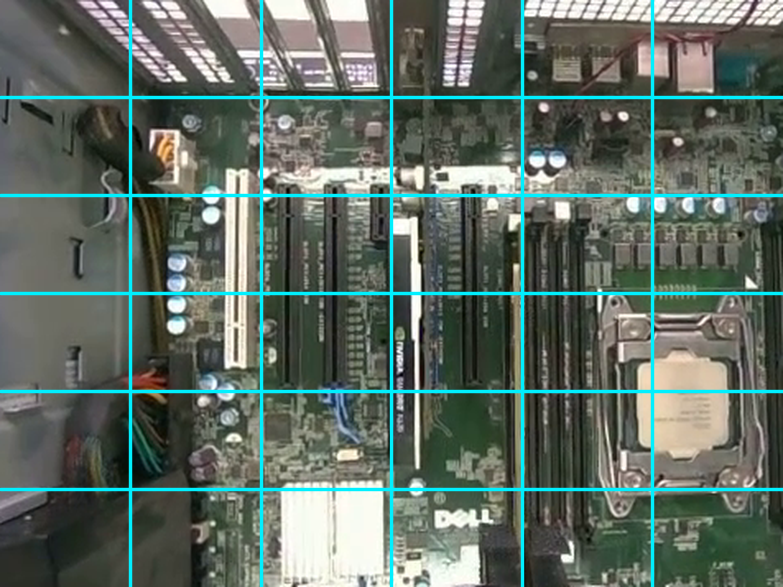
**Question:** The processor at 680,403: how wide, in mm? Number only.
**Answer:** 44

